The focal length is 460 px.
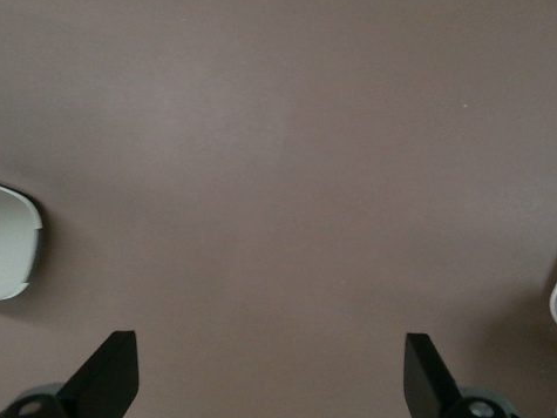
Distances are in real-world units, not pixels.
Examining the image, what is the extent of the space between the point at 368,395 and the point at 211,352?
7.65 inches

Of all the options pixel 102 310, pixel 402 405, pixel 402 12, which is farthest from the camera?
pixel 102 310

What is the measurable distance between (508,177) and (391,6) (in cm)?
23.7

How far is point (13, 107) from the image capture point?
574 mm

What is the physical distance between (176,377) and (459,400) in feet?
1.688

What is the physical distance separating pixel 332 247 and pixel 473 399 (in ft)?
1.379

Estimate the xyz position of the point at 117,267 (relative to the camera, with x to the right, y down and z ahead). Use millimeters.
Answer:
(-197, 71, 571)

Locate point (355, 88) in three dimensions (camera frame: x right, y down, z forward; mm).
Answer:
(90, -139, 516)

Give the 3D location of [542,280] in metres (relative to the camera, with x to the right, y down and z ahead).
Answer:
(0.300, 0.081, 0.504)

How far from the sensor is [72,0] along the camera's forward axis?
553mm

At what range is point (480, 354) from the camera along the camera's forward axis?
1.705 feet

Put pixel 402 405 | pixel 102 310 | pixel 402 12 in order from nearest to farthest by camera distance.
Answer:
pixel 402 12 → pixel 402 405 → pixel 102 310

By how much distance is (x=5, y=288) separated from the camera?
54.1 centimetres

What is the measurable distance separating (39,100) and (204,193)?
0.239m

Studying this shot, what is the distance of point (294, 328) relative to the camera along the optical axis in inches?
21.53

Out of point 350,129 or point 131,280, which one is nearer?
point 350,129

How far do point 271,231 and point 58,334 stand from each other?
302 mm

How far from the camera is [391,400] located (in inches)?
21.17

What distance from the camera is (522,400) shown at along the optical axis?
51.7 centimetres

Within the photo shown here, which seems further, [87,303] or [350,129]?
[87,303]

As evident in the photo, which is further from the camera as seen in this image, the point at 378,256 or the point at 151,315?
the point at 151,315

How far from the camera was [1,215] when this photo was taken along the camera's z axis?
0.518 meters

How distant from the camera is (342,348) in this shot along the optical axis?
21.29 inches
